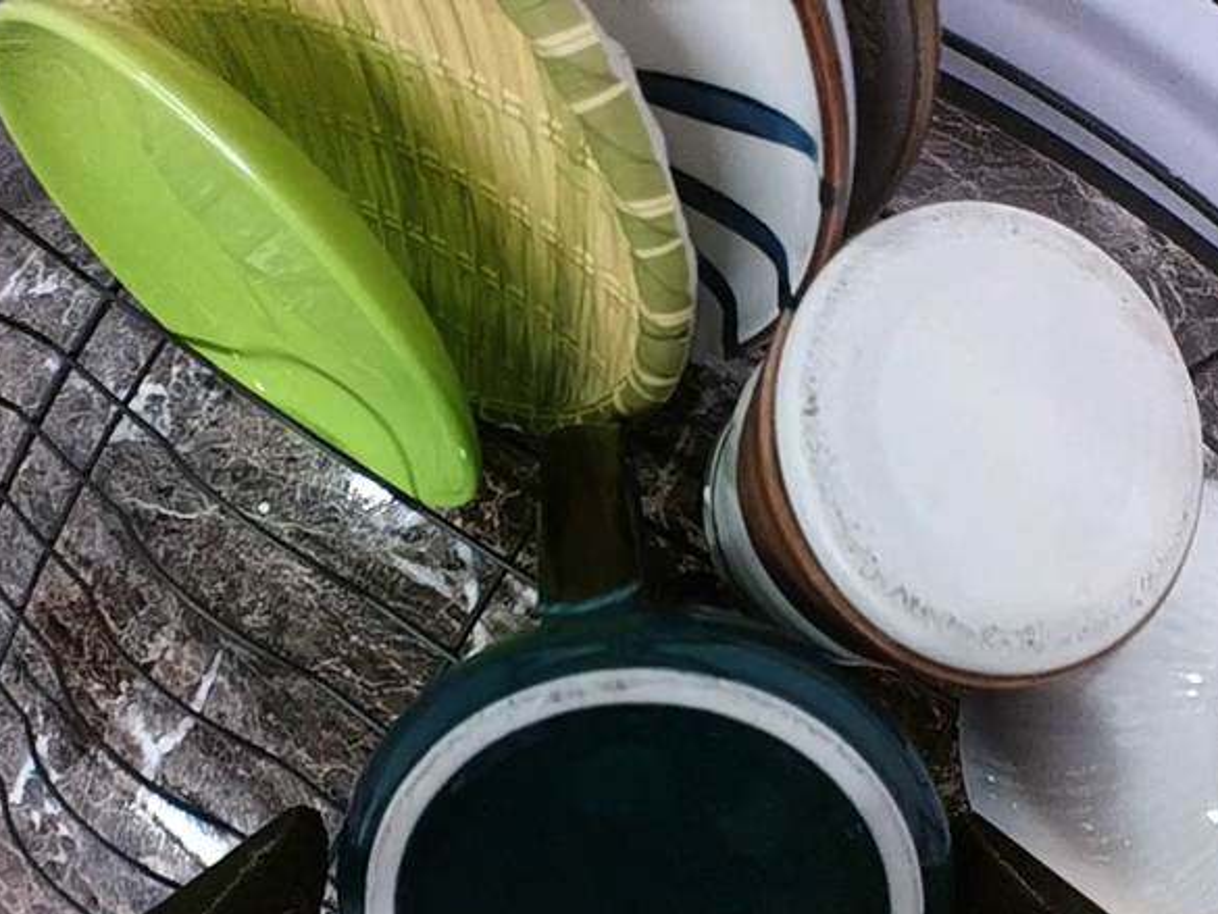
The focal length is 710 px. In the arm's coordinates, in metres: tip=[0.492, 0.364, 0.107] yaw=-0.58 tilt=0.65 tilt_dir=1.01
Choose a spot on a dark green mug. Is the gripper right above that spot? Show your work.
Dark green mug: at (646, 802)
Spot straight below the gripper: (632, 862)
Gap right in the image ≈ 0.002 m
Gap up in the image ≈ 0.013 m
Image right, in the arm's axes = (cos(yaw), sin(yaw)) = (cos(-0.58), sin(-0.58)) = (0.836, -0.548)
Image up, in the arm's axes = (-sin(yaw), cos(yaw)) = (0.548, 0.836)
Move = gap right × image right + gap up × image up = 0.002 × (0.836, -0.548) + 0.013 × (0.548, 0.836) = (0.009, 0.010) m
Target = tip + move = (0.492, 0.364) + (0.009, 0.010) = (0.501, 0.374) m
Length of the move = √(0.009² + 0.010²) = 0.013 m
Lined up (within 0.02 m)? 0.013 < 0.02, so yes
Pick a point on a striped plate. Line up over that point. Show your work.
Striped plate: at (744, 78)
Spot straight below the gripper: (632, 862)
Gap right in the image ≈ 0.014 m
Gap up in the image ≈ 0.093 m
Image right, in the arm's axes = (cos(yaw), sin(yaw)) = (cos(-0.58), sin(-0.58)) = (0.836, -0.548)
Image up, in the arm's axes = (-sin(yaw), cos(yaw)) = (0.548, 0.836)
Move = gap right × image right + gap up × image up = 0.014 × (0.836, -0.548) + 0.093 × (0.548, 0.836) = (0.063, 0.070) m
Target = tip + move = (0.492, 0.364) + (0.063, 0.070) = (0.555, 0.434) m
Length of the move = √(0.063² + 0.070²) = 0.094 m
Lined up before moving (within 0.02 m)? 0.094 ≥ 0.02, so no
